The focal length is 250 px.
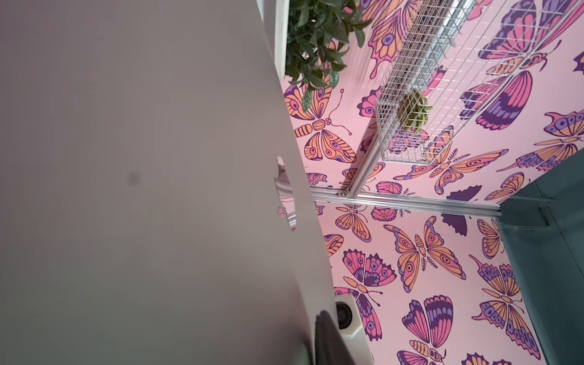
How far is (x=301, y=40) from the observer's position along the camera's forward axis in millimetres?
240

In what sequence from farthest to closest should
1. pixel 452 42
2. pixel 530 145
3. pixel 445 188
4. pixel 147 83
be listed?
pixel 445 188, pixel 530 145, pixel 452 42, pixel 147 83

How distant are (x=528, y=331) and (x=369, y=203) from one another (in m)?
0.553

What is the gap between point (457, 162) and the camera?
73.1 cm

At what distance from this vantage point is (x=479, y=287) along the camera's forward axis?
780 mm

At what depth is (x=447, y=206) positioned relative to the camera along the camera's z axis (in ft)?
2.919

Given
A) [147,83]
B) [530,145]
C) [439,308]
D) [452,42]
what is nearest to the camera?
[147,83]

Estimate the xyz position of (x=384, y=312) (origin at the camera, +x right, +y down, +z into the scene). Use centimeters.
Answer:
(26.5, 35.2, 72.1)

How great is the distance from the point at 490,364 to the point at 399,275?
297 millimetres

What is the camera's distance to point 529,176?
772 millimetres

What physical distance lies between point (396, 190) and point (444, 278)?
29.2 centimetres

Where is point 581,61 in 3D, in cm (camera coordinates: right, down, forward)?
(55.3, -21.6, 48.1)

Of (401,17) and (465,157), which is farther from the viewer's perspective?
(465,157)

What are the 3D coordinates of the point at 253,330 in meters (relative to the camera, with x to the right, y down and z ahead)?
(-0.011, 0.038, 0.068)

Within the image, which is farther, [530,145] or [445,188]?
[445,188]

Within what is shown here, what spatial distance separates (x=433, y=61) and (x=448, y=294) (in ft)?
2.142

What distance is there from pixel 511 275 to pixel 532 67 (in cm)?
63.2

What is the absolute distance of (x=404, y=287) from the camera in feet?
2.491

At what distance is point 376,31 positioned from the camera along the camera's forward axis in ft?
1.433

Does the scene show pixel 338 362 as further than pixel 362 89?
No

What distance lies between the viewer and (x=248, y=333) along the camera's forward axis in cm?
6.6

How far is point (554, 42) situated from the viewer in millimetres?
451

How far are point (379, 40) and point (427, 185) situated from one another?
1.772 ft
